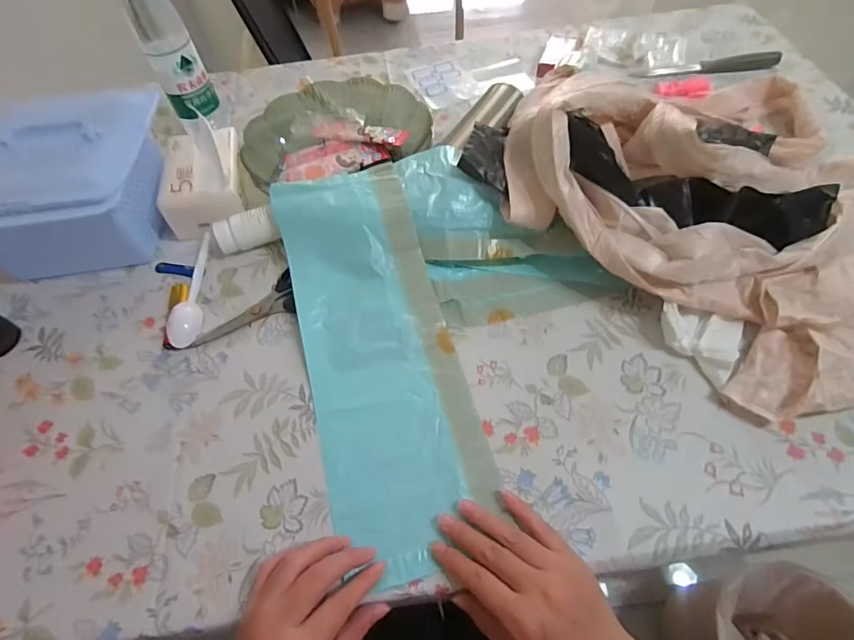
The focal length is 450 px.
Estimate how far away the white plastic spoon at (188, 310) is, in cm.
51.6
